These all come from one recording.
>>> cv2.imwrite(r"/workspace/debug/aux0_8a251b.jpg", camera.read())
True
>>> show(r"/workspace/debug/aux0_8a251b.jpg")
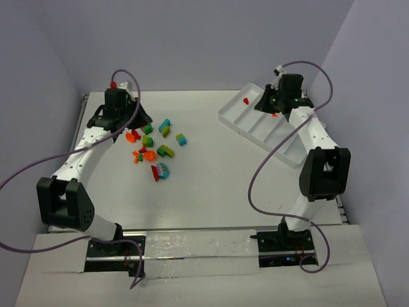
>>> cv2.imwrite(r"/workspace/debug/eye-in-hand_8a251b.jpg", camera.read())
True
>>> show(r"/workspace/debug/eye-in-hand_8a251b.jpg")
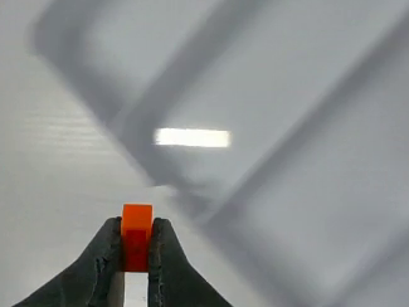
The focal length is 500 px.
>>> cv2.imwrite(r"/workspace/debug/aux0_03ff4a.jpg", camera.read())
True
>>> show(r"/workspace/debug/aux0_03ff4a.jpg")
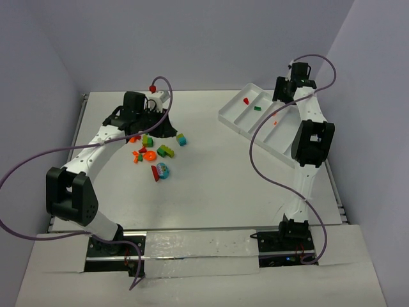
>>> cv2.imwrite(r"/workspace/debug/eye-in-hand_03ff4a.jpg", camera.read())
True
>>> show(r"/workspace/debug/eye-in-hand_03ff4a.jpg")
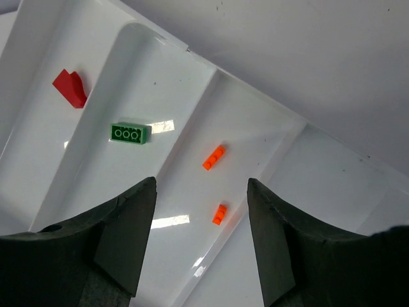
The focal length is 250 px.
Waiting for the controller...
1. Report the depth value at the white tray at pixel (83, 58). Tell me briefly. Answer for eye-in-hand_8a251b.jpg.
Somewhere near 35.3 centimeters.
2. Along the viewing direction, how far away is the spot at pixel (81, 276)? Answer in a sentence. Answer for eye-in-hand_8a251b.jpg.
I'd estimate 9.4 centimeters.
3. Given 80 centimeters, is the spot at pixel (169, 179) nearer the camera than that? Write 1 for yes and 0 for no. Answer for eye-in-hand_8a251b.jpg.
1
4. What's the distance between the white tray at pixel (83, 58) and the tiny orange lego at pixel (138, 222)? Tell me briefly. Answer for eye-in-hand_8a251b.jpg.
approx 24.6 centimeters
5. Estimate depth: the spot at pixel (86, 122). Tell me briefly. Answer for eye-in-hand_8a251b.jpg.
Approximately 35.3 centimeters.
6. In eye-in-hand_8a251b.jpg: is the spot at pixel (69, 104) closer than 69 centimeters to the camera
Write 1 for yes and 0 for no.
1
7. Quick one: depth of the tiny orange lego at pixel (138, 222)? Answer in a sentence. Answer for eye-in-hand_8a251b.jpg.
Its depth is about 13.4 centimeters.
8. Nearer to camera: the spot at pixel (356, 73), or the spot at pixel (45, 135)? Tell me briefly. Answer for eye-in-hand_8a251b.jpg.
Should be the spot at pixel (356, 73).
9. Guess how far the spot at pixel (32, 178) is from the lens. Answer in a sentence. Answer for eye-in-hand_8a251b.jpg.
That's 36.6 centimeters.
